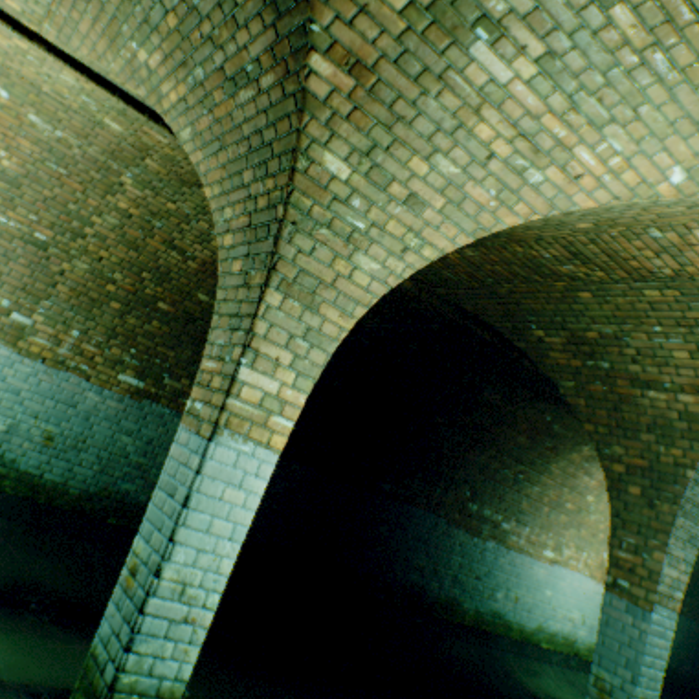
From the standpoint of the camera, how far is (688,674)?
57.9ft

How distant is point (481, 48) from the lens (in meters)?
2.89

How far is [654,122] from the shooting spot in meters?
3.28

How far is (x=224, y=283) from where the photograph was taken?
378cm

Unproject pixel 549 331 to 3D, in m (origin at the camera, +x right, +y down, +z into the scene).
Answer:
(2.14, -0.26, 6.72)

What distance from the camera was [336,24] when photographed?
2.71 meters

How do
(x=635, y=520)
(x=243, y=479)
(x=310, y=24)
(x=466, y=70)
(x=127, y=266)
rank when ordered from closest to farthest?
1. (x=310, y=24)
2. (x=466, y=70)
3. (x=243, y=479)
4. (x=635, y=520)
5. (x=127, y=266)

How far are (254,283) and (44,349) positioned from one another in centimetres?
500

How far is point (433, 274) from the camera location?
6893mm

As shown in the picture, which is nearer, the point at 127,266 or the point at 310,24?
the point at 310,24

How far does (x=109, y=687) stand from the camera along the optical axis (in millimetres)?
3099

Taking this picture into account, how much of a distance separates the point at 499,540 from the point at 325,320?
10.4 meters

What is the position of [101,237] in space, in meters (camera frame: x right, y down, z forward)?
(-3.17, -1.45, 7.06)

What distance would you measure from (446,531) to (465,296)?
6.17 meters

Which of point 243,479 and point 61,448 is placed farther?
point 61,448

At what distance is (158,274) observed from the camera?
760cm

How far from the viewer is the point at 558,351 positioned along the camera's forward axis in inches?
268

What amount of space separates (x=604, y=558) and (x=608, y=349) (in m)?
10.3

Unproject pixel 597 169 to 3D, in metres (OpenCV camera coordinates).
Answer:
(1.46, -1.10, 3.57)

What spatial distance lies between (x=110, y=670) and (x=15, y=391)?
4996 millimetres

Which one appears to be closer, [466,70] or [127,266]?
[466,70]

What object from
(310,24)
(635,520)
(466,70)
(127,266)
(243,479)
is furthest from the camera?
(127,266)

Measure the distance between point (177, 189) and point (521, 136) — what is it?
15.0ft
